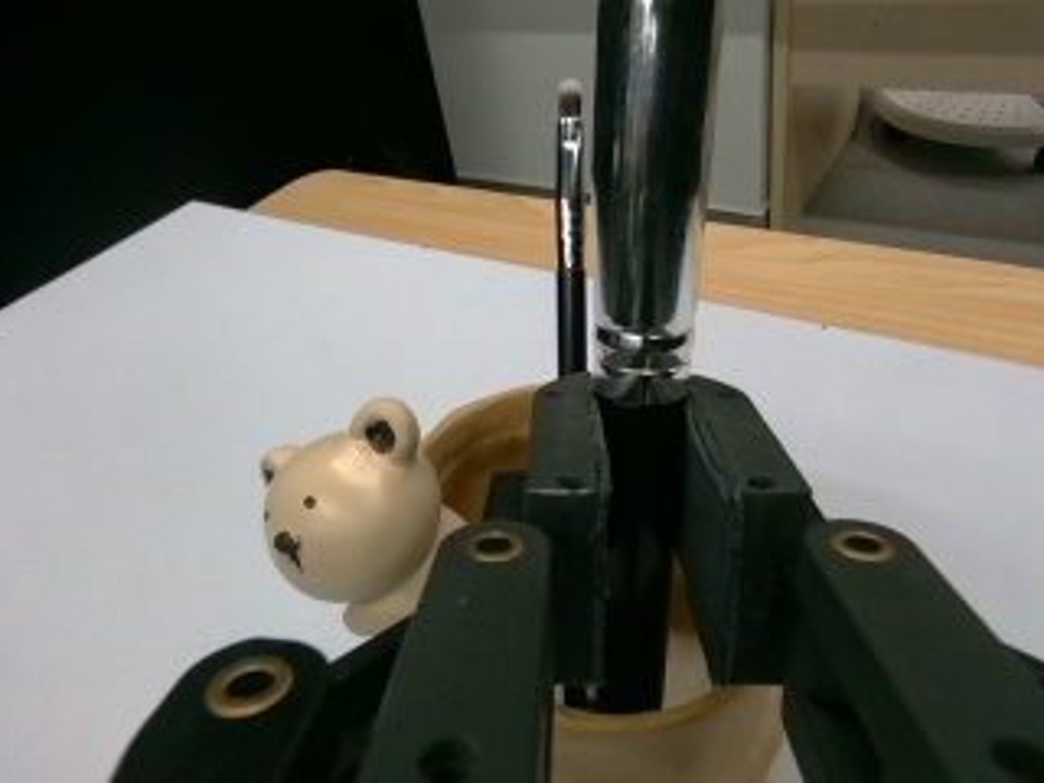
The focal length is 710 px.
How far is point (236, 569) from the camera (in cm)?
22.2
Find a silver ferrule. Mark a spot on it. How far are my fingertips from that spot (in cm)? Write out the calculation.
Where the fingertips would meet: pixel (628, 432), depth ≈ 11.2 cm
Silver ferrule: pixel (657, 34), depth ≈ 7.6 cm
Forward = object depth - fingertip depth = 7.6 - 11.2 = -3.6 cm
Right of the fingertips ≈ 0.0 cm
Down from the fingertips ≈ -4.5 cm
Straight-line distance = √(forward² + right² + down²) = √((-3.6)² + 0.0² + (-4.5)²) = 5.8 cm
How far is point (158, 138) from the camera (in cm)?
104.4
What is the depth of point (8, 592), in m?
0.229
